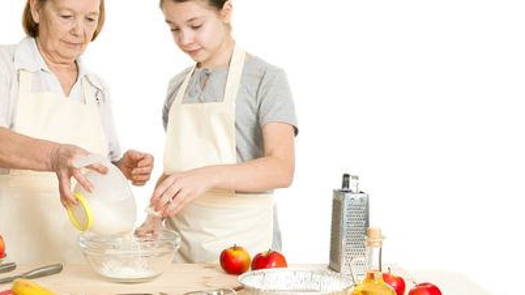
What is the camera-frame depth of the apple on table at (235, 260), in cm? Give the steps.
Opposite edges: (219, 260), (251, 260)
True size parallel to the image plane: about 9.0 cm
Size in pixels = 251 - 219 = 32 px
Focal length: about 830 px
Distance = focal length * true size / size in pixels = 830 * 9.0 / 32 = 233.4 cm
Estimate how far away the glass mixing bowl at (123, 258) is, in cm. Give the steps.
Opposite edges: (79, 246), (180, 239)
True size parallel to the image plane: about 26.4 cm
Size in pixels = sqrt((180 - 79)^2 + (246 - 239)^2) = 101 px
Distance = focal length * true size / size in pixels = 830 * 26.4 / 101 = 217.0 cm
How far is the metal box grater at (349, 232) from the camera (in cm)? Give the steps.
Opposite edges: (354, 175), (349, 277)
True size parallel to the image plane: about 27.0 cm
Size in pixels = sqrt((354 - 349)^2 + (277 - 175)^2) = 102 px
Distance = focal length * true size / size in pixels = 830 * 27.0 / 102 = 219.7 cm
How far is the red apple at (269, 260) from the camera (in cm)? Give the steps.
Opposite edges: (250, 264), (287, 261)
True size parallel to the image plane: about 9.8 cm
Size in pixels = sqrt((287 - 250)^2 + (264 - 261)^2) = 37 px
Distance = focal length * true size / size in pixels = 830 * 9.8 / 37 = 219.8 cm
